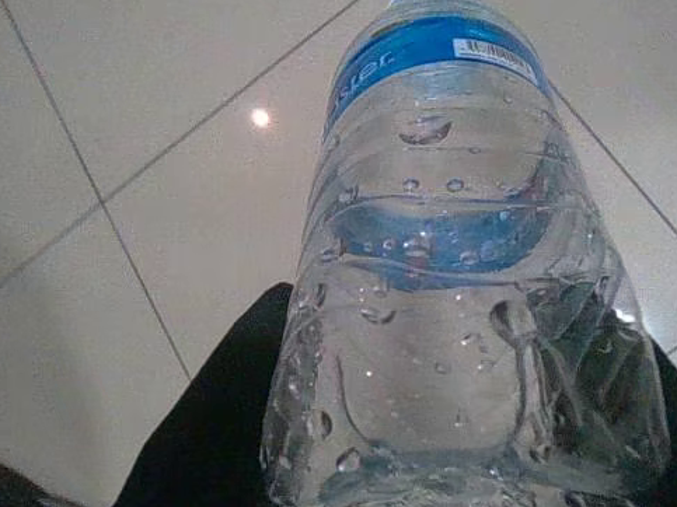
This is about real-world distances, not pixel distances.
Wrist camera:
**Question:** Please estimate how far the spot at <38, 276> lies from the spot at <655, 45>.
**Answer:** around 849 mm

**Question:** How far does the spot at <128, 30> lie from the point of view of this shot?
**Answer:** around 849 mm

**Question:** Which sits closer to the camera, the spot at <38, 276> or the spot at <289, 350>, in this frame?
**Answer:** the spot at <289, 350>

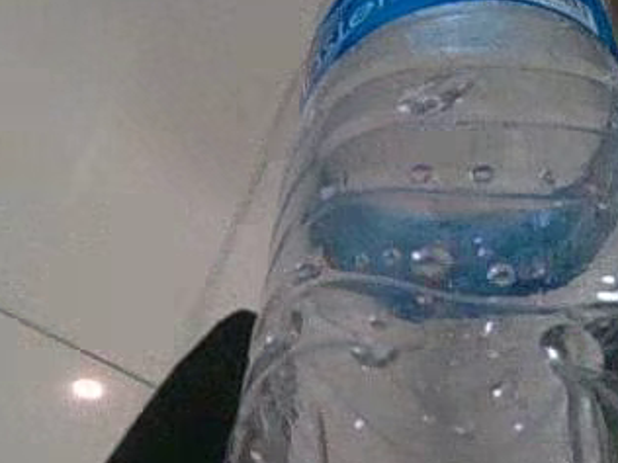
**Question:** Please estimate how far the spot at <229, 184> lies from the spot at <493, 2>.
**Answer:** around 602 mm

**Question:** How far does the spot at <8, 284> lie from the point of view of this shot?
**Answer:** around 774 mm

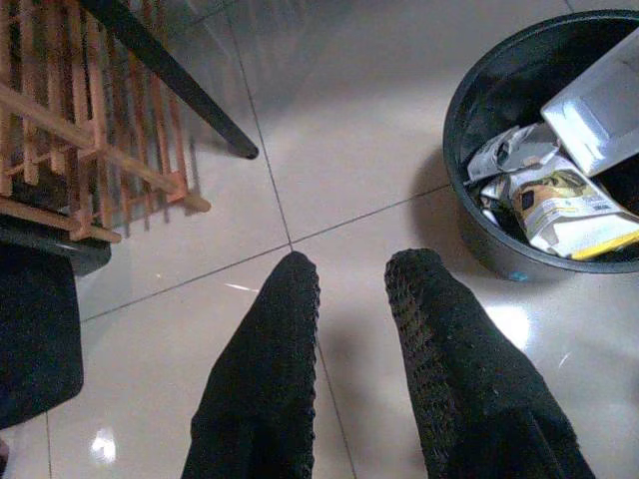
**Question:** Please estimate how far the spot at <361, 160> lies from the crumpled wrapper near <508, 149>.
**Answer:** around 233 mm

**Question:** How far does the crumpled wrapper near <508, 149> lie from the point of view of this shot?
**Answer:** around 520 mm

